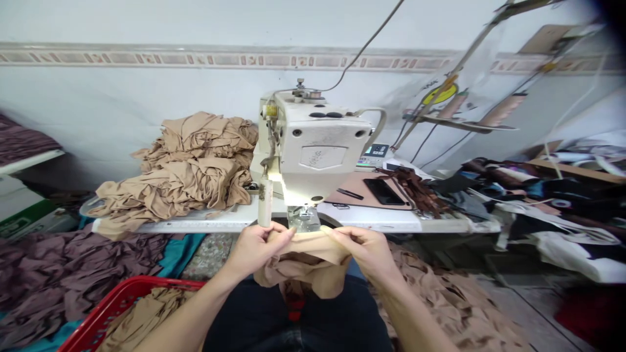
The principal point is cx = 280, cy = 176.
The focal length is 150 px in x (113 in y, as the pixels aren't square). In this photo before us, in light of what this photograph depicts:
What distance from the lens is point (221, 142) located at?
23.74 inches

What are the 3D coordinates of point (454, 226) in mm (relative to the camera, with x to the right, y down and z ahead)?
(525, 201, 464)

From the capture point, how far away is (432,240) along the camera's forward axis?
3.645 feet

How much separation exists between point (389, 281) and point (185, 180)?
0.524 meters

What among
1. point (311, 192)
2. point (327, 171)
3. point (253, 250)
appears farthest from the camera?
point (253, 250)

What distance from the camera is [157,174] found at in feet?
1.630

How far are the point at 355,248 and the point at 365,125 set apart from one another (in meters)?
0.250

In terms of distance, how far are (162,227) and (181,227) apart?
0.056 metres

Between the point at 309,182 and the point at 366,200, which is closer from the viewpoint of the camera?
the point at 309,182

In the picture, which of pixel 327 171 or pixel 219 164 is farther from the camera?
pixel 219 164

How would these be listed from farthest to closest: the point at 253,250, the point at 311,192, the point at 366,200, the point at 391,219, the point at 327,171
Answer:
the point at 366,200
the point at 391,219
the point at 253,250
the point at 311,192
the point at 327,171

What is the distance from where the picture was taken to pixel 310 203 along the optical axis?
0.824 ft

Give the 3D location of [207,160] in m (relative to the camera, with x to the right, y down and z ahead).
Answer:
(-0.262, -0.074, 0.553)

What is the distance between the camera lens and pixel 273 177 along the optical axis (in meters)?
0.228

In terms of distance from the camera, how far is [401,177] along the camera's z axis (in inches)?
24.06

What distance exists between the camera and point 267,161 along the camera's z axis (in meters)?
0.222

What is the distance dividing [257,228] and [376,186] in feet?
2.998

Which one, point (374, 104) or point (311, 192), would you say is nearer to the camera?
point (311, 192)

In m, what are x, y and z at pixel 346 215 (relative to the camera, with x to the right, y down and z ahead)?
(0.210, 0.164, 0.490)

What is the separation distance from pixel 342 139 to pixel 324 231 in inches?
9.23

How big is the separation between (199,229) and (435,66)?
116.7cm

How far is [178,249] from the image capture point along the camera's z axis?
1052 millimetres

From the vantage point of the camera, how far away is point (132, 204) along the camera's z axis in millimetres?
393
